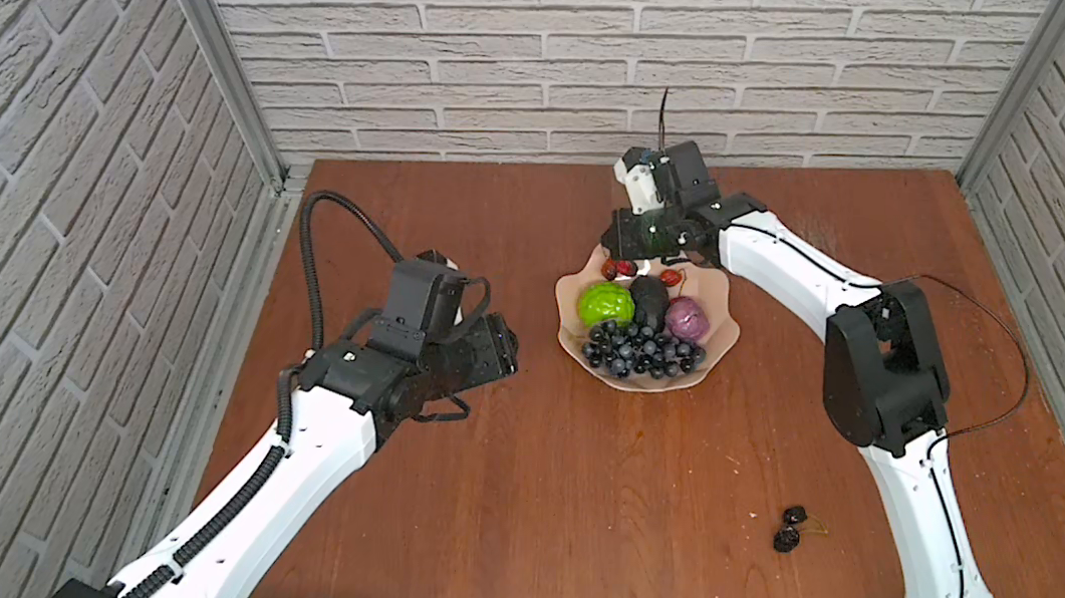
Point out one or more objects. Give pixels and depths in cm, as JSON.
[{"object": "dark grape bunch", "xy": [624, 350], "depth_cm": 91.9}, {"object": "dark cherry pair", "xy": [792, 517], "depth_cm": 85.7}]
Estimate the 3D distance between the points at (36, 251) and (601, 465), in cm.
65.6
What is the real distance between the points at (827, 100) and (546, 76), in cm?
45.7
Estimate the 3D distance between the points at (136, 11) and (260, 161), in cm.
36.9
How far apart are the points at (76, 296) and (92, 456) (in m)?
0.184
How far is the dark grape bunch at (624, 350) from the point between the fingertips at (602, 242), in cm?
17.9
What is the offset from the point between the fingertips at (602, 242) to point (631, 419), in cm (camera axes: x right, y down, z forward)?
3.7, 23.4, -7.6
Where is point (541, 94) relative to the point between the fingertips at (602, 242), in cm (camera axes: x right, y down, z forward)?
-9.6, -23.9, 14.0
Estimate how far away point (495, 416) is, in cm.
95.7
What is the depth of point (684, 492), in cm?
89.3
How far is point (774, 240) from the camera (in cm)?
73.1
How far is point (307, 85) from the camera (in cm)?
114.6
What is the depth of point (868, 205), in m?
1.248
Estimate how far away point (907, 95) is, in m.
1.173
